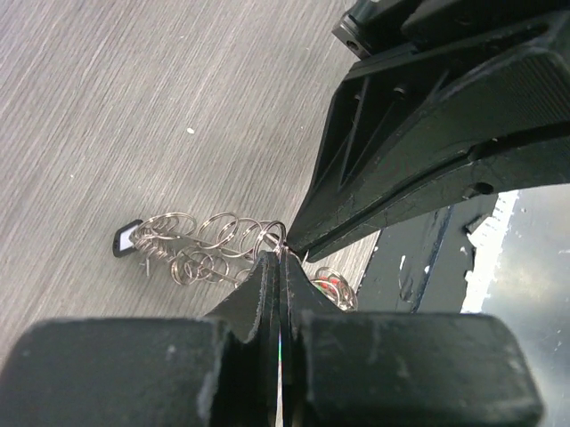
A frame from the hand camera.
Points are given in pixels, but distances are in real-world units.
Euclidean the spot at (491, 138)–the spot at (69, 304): 281 millimeters
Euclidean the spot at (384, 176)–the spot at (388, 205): 14 millimeters
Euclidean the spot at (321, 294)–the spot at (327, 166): 81 millimeters
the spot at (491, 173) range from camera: 107 millimeters
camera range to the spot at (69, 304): 254 millimeters
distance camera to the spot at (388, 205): 129 millimeters
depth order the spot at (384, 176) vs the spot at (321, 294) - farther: the spot at (384, 176)
